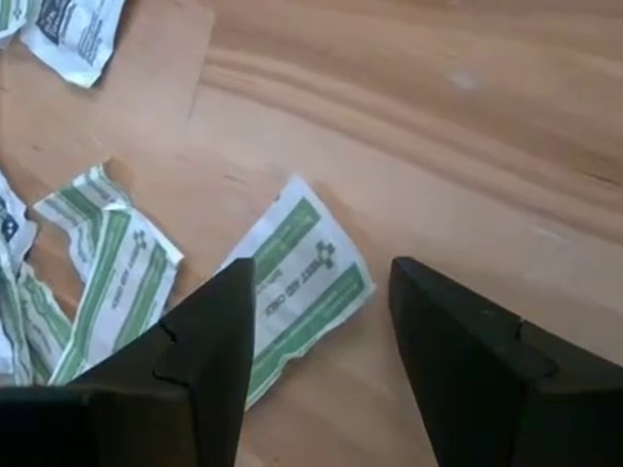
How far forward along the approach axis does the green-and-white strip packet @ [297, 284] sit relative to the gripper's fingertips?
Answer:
Approx. 0.8 cm.
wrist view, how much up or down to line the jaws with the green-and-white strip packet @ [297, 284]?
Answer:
Down 0.7 cm.
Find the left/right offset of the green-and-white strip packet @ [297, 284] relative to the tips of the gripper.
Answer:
Left 0.7 cm.
